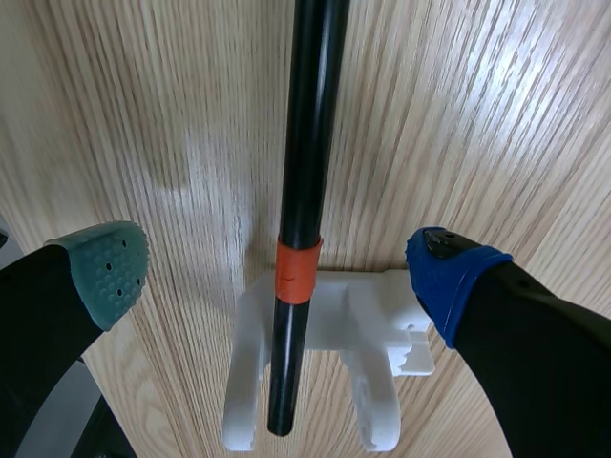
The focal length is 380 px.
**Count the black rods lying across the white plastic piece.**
There is one black rod.

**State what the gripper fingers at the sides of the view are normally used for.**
Grasping and holding objects

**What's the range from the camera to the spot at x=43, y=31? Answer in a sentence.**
By my estimate, the spot at x=43, y=31 is 9.8 centimetres from the camera.

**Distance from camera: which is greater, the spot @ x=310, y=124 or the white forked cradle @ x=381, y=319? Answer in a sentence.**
Between the white forked cradle @ x=381, y=319 and the spot @ x=310, y=124, the one that lies farther from the camera is the white forked cradle.

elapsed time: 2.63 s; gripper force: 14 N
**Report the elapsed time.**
2.63 s

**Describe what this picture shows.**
A black rod with an orange-red band lies across a white forked plastic piece on a wood-grain surface, between two gripper fingers with teal and blue tips.

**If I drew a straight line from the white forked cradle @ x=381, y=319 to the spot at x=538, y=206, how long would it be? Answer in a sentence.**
Between the white forked cradle @ x=381, y=319 and the spot at x=538, y=206, the distance is 7.1 centimetres.

